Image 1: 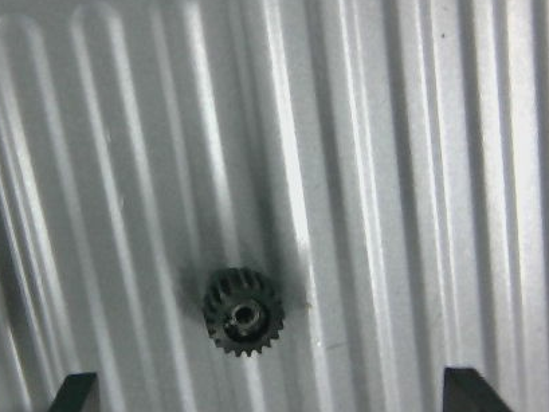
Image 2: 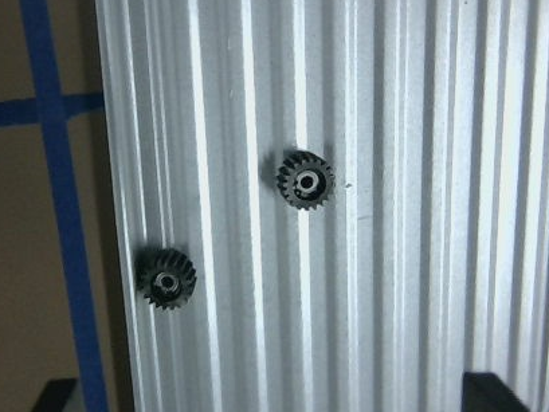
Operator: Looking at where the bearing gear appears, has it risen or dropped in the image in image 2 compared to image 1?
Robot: risen
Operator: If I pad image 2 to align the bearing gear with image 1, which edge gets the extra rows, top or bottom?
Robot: top
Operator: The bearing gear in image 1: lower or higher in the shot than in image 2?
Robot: lower
